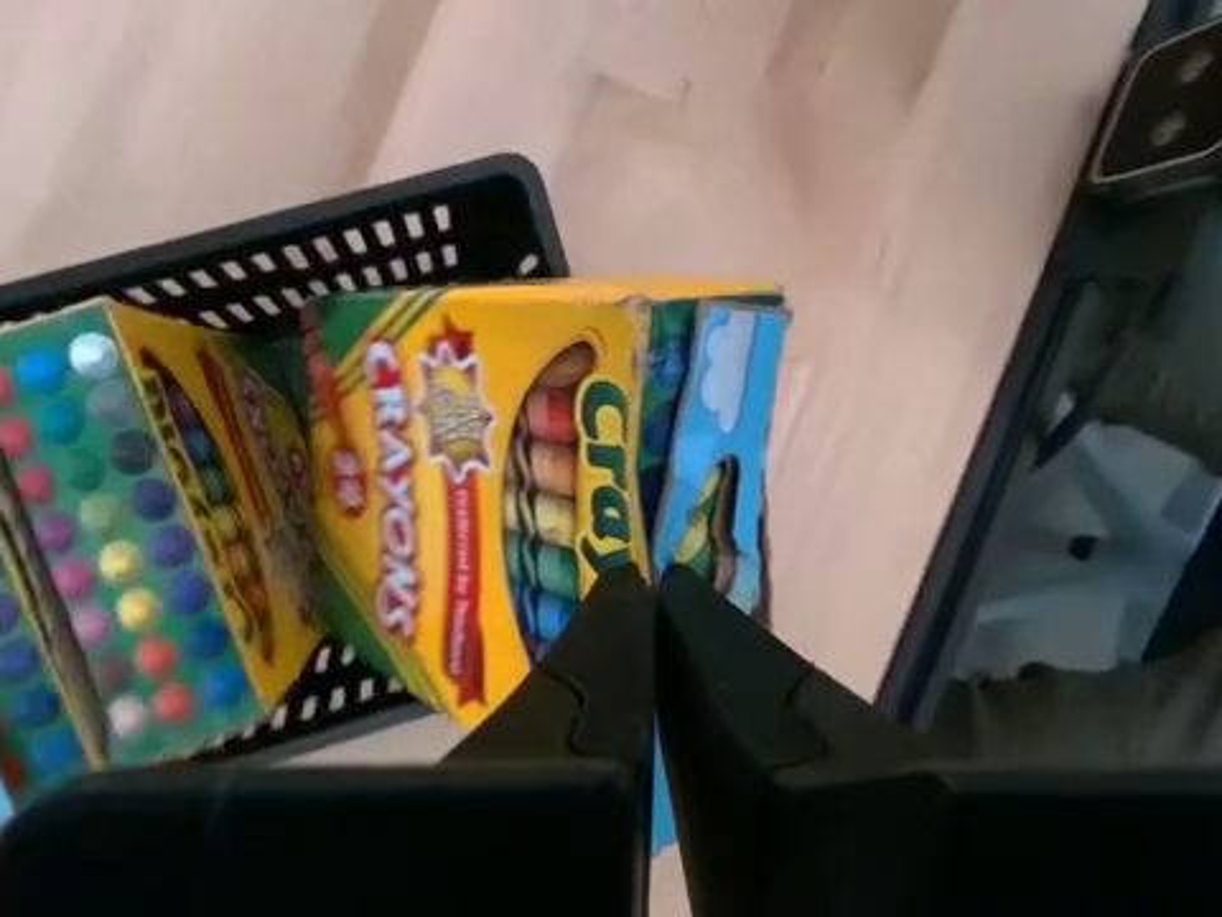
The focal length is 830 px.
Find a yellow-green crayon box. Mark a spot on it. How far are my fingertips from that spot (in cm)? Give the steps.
Where the fingertips would meet: pixel (653, 610), depth ≈ 11.0 cm
Yellow-green crayon box: pixel (148, 434), depth ≈ 13.1 cm
Forward = object depth - fingertip depth = 13.1 - 11.0 = 2.1 cm
Right of the fingertips ≈ -7.8 cm
Down from the fingertips ≈ -2.4 cm
Distance = √(forward² + right² + down²) = √(2.1² + (-7.8)² + (-2.4)²) = 8.4 cm
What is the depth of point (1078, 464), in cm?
108.3
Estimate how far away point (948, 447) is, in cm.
25.5
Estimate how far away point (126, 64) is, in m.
0.217
